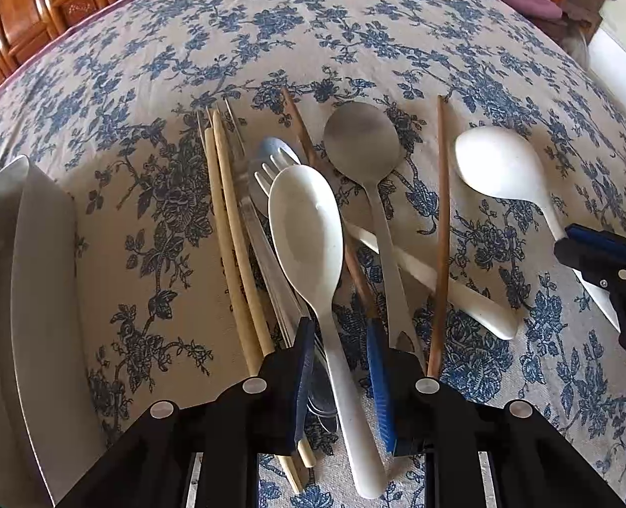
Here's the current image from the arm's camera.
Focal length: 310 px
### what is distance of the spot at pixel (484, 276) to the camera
5.5 inches

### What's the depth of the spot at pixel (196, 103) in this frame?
7.5 inches

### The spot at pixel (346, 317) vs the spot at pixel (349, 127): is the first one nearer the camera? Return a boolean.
True

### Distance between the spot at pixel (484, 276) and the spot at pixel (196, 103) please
8.5 inches

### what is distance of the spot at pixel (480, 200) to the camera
6.2 inches

